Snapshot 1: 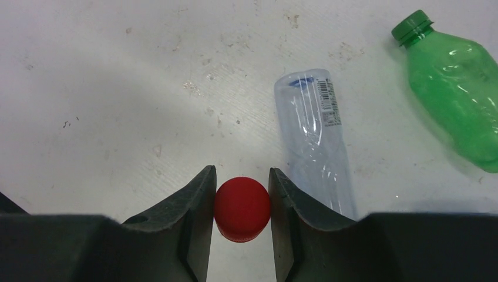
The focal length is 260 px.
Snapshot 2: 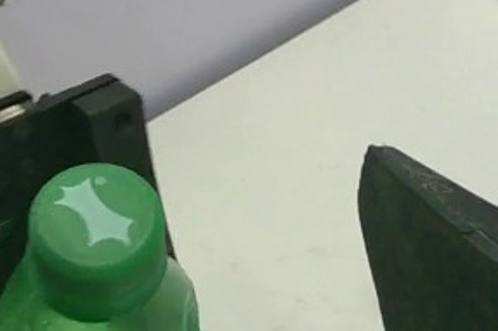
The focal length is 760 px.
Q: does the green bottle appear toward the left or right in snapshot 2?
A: Left.
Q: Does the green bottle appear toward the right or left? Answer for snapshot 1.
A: Right.
